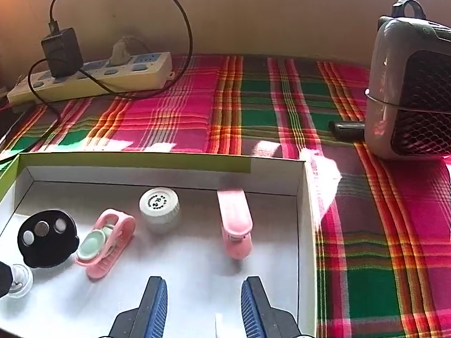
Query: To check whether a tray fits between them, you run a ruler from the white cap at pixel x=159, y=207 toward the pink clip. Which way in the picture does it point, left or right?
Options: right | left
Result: right
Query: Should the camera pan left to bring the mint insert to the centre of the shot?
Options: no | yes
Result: yes
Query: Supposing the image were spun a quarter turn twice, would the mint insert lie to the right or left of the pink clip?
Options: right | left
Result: right
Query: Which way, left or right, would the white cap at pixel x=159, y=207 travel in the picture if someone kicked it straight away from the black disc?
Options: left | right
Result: right
